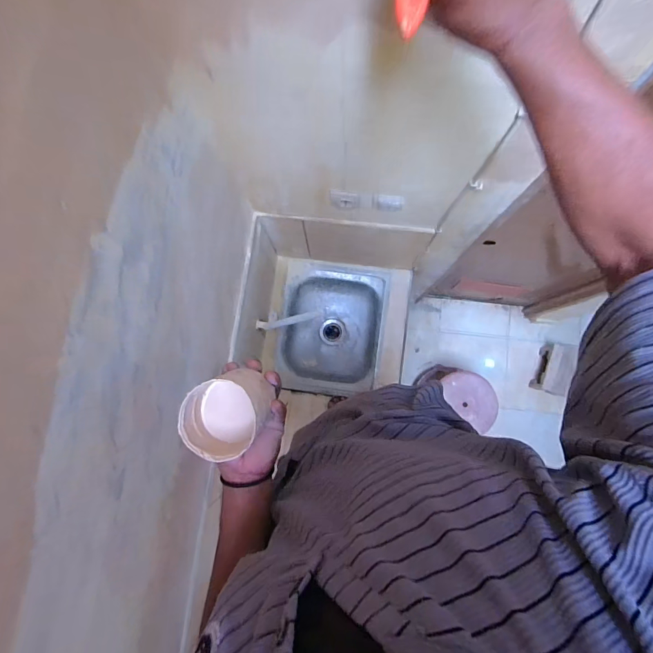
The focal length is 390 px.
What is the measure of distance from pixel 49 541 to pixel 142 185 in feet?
1.653

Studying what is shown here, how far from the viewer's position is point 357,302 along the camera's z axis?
163.9 cm

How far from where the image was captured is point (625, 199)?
12.70 inches

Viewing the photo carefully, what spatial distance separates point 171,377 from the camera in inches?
30.81

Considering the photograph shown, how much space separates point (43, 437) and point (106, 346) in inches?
5.50

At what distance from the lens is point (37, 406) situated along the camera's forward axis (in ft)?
1.484

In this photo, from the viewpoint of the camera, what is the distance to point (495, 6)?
29.9cm

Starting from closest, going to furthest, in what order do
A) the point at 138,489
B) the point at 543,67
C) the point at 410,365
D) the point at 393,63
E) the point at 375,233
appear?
the point at 543,67 → the point at 393,63 → the point at 138,489 → the point at 375,233 → the point at 410,365

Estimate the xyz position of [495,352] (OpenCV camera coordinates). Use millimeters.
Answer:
(965, 148, 2242)

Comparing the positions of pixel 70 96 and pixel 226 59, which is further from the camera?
pixel 226 59

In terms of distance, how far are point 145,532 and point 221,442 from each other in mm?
457

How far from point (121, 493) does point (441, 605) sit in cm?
63.0

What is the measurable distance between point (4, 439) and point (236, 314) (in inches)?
29.42

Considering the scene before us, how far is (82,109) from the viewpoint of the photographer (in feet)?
1.477

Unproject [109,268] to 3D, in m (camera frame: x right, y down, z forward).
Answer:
(-0.301, -0.081, 0.544)

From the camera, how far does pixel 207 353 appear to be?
0.956 metres

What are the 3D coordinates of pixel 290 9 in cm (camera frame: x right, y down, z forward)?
(-4.7, -42.0, 51.9)

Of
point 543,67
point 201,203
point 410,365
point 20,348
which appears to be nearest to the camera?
point 543,67

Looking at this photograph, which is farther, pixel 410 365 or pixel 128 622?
pixel 410 365

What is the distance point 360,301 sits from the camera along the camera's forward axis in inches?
64.45

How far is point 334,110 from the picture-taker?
27.80 inches

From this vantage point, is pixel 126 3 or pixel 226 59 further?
pixel 226 59

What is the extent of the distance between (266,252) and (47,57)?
0.954 metres
